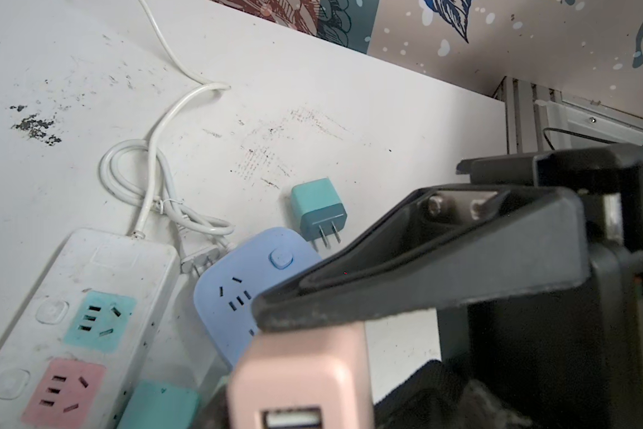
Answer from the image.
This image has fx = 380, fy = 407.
Counting everything to the gripper's left as seen by the camera, is the white power strip one of the things counted? Answer in JSON. Answer: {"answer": "yes"}
In a horizontally mirrored copy of this shot, the lavender socket cube @ (244, 287) sits on which side of the white power strip, right or left? Answer in JSON. Answer: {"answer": "left"}
